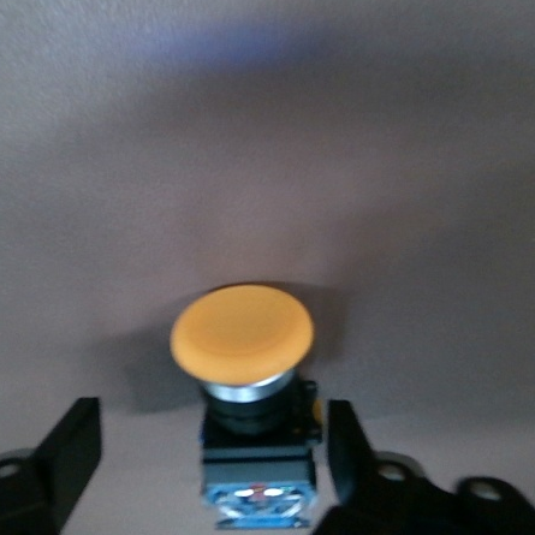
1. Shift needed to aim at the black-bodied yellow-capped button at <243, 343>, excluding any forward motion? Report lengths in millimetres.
right 9; up 38
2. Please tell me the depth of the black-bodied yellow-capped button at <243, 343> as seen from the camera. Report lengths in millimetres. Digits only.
128
